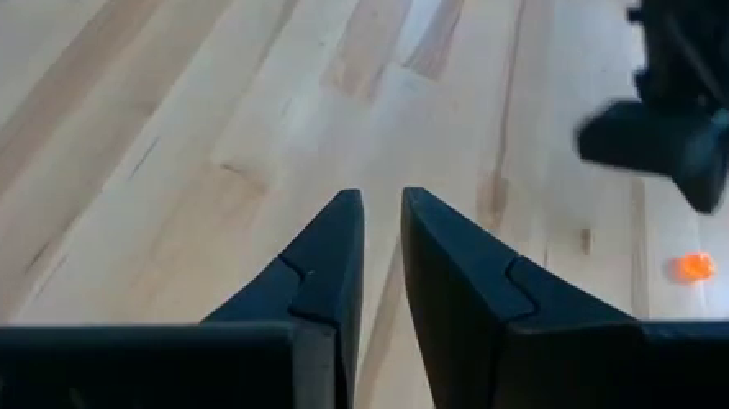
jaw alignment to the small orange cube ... right by 24 centimetres, then down by 17 centimetres
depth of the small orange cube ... 38 centimetres
